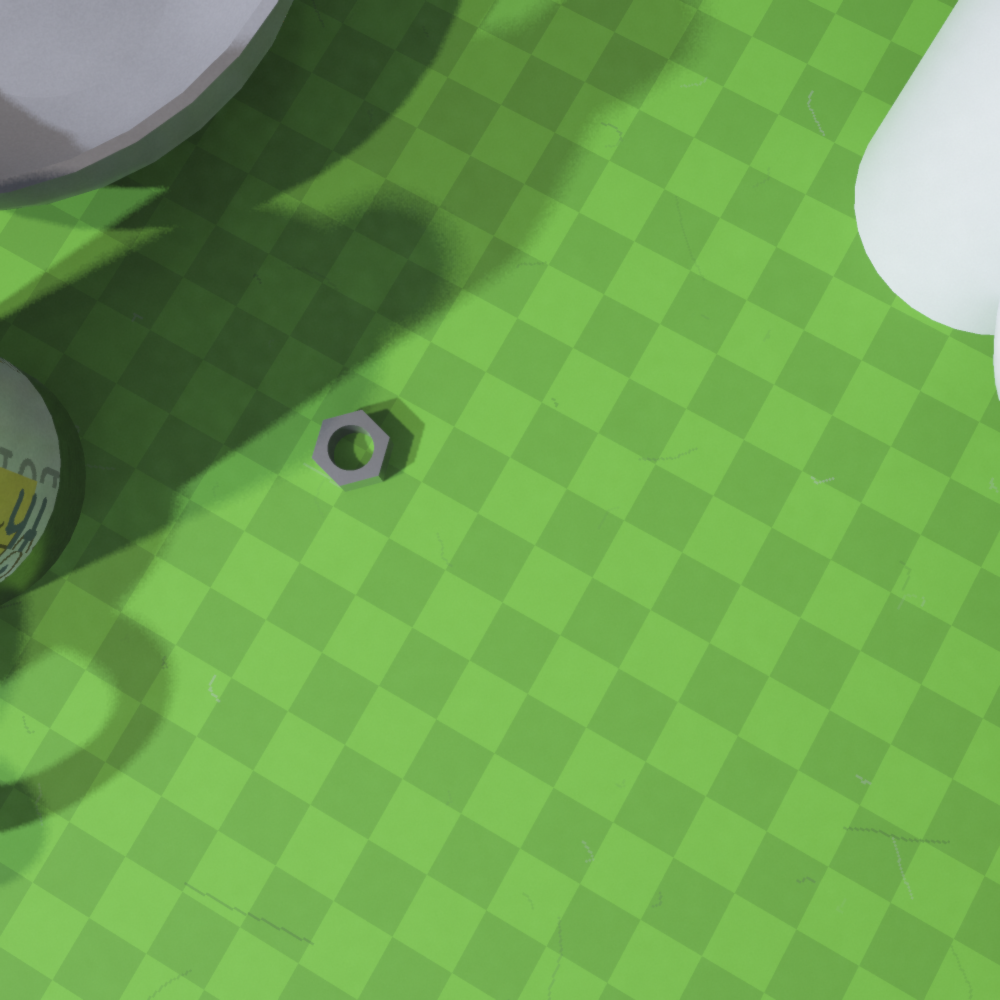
* **the nut at [342, 429] z distance from camera:** 26.4 centimetres
* **the spot at [237, 526] distance from viewpoint:** 26.7 centimetres
* **camera-to-spot at [893, 198] distance:** 25.0 centimetres
* **the spot at [875, 920] z distance from camera:** 25.0 centimetres
* **the spot at [932, 785] → the spot at [13, 88] length:** 27.5 centimetres
* **lens-to-spot at [932, 785] distance:** 25.4 centimetres
* **closer to camera (the spot at [985, 252] vs the spot at [13, 88]):** the spot at [985, 252]
